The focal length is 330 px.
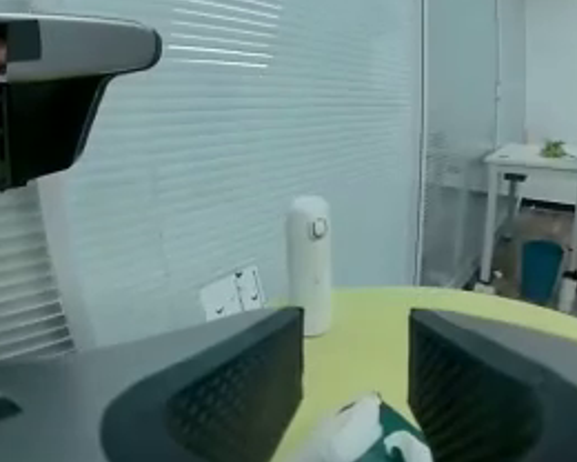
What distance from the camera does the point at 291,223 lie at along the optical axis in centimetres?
44.5

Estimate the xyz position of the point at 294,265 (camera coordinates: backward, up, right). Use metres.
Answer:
(-0.467, -0.047, 0.007)

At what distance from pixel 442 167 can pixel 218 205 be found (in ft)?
3.43

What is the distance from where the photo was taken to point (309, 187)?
80.0 cm

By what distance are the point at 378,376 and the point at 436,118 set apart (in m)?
1.07

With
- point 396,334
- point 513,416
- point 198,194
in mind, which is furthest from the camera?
point 198,194

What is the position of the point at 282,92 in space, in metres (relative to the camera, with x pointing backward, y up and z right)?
(-0.672, 0.293, -0.018)

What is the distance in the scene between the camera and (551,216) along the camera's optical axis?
2.58 meters

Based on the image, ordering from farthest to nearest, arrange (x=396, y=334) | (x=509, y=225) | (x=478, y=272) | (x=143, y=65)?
(x=509, y=225) → (x=478, y=272) → (x=396, y=334) → (x=143, y=65)

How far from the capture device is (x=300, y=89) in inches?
27.64

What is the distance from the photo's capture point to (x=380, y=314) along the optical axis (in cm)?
55.5

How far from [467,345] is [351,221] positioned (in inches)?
34.46

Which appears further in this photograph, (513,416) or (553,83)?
(553,83)

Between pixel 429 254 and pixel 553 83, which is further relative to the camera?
pixel 553 83

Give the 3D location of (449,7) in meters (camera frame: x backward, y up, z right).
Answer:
(-1.086, 0.923, 0.666)

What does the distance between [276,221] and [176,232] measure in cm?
23.0

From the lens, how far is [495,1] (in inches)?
59.24

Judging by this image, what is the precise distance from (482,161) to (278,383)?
1993 mm

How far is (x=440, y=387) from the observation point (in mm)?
96

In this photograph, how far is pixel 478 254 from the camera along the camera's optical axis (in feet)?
6.62

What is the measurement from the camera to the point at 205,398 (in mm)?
81

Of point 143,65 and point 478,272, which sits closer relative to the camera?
point 143,65

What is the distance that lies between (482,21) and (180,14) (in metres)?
1.71
